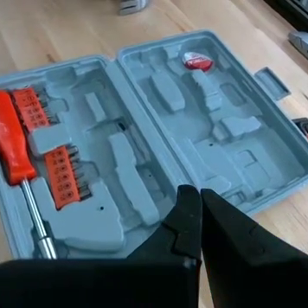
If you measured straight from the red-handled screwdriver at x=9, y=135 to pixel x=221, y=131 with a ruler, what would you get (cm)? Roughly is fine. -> About 18 centimeters.
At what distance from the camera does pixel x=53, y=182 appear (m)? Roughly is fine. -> About 0.22 meters.
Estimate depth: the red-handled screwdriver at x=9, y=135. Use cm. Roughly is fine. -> About 23 centimeters.
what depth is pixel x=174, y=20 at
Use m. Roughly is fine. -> About 0.37 meters.
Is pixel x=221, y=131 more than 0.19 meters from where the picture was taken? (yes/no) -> Yes.
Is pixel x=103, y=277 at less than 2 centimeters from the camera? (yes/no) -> No.
